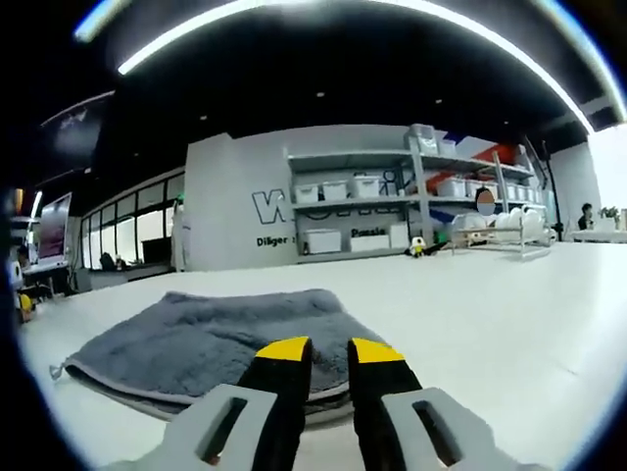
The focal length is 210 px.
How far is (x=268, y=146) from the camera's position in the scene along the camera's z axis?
8.981 ft

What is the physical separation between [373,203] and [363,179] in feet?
1.351

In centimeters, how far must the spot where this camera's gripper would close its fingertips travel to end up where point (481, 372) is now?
12.6

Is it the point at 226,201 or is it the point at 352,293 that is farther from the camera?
the point at 226,201

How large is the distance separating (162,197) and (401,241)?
14.348 feet

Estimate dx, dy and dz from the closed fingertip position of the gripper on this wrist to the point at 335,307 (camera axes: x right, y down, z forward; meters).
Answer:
(0.004, 0.033, 0.158)

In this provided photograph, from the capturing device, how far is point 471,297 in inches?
10.87

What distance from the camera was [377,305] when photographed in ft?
1.074

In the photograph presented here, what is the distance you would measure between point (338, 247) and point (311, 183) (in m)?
0.998

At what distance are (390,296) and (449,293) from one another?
0.372 ft

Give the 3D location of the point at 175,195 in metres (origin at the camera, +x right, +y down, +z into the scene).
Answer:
(-2.884, -0.959, 3.173)

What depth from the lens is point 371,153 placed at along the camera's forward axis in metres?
2.180

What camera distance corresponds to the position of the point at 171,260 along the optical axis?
220.5 cm

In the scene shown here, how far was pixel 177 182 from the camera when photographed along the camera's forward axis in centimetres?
316.7

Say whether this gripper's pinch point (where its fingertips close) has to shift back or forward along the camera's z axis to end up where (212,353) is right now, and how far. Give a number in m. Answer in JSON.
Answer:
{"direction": "forward", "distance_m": 0.036}

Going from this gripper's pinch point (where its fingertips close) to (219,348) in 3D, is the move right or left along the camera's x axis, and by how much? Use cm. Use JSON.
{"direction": "left", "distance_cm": 12.0}

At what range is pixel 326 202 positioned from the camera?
2193mm

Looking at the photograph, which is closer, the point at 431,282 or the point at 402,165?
the point at 431,282

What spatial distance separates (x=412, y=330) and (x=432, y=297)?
13.0cm

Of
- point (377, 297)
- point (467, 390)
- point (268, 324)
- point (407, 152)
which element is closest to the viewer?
point (467, 390)

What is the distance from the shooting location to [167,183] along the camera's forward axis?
124.28 inches

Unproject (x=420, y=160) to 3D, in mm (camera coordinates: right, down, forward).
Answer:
(1119, -988, 2090)

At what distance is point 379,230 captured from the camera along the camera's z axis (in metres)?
2.760

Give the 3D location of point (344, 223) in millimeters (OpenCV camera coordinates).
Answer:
(262, -294, 2752)

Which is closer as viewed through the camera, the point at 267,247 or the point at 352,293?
the point at 352,293

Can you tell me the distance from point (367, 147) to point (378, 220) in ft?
3.595

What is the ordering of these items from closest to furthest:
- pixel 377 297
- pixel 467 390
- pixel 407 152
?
pixel 467 390 < pixel 377 297 < pixel 407 152
